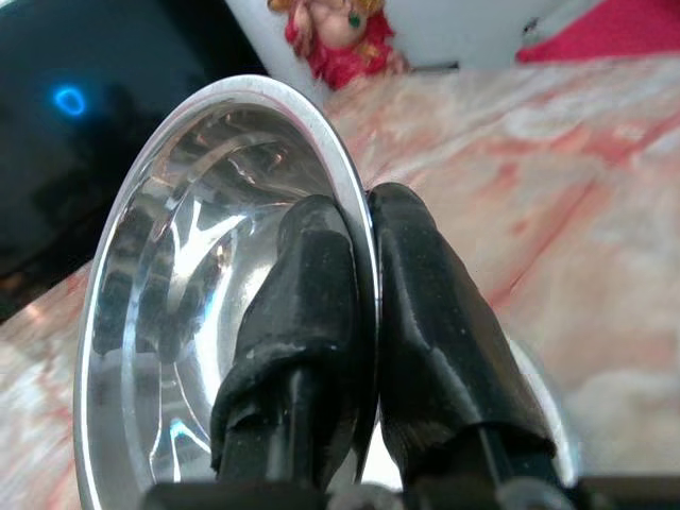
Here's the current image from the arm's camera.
- point (115, 435) distance to camera: 0.159 meters.
- point (362, 276) vs point (129, 265) nearer: Point (362, 276).
- d(point (115, 435), point (362, 276)): 0.138 meters.
- range point (567, 226) to point (162, 232): 0.234 meters.
- larger camera distance point (253, 91) or point (162, 232): Point (162, 232).
- point (567, 226) depth estimate: 0.266 meters.
- viewer distance to point (496, 327): 0.064 meters.
